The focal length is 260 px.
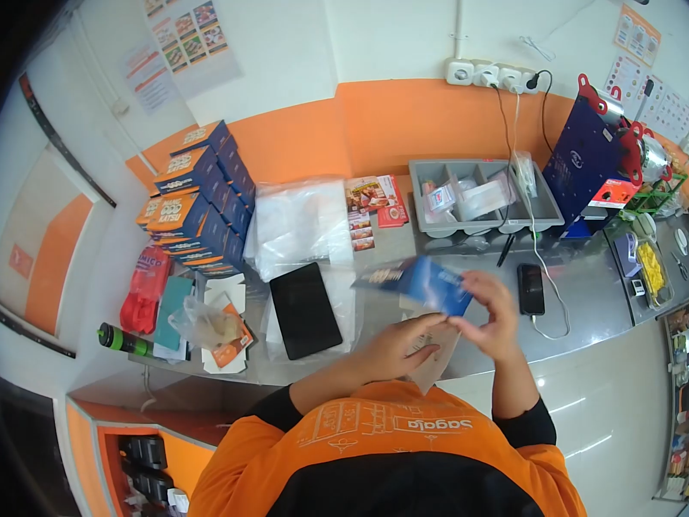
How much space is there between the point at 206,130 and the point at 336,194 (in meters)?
0.473

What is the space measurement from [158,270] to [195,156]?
543 mm

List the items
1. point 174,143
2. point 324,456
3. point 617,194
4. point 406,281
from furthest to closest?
point 174,143, point 617,194, point 406,281, point 324,456

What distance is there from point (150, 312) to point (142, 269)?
0.182 metres

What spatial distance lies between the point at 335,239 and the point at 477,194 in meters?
0.466

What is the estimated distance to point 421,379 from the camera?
1.242 ft

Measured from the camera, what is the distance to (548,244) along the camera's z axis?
2.404 ft

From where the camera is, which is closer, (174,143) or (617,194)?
(617,194)

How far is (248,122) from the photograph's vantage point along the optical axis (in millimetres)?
709

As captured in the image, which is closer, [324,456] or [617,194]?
[324,456]

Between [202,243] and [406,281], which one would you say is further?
[202,243]

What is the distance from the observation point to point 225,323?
72.8 centimetres

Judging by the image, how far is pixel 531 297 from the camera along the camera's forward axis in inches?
24.30

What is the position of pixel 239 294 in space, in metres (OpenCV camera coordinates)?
(-0.343, 0.113, 0.806)

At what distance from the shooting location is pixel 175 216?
1.929ft

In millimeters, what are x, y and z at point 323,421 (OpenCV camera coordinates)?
(-31, 197, 276)

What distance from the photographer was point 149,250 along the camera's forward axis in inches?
35.68

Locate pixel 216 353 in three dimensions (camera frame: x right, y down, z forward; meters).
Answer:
(-0.411, 0.293, 0.725)

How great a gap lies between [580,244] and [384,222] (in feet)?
2.453

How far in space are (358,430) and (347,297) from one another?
0.481 meters

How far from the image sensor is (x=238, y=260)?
845mm

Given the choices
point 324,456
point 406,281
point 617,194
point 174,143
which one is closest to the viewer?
point 324,456

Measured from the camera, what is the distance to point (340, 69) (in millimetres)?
644
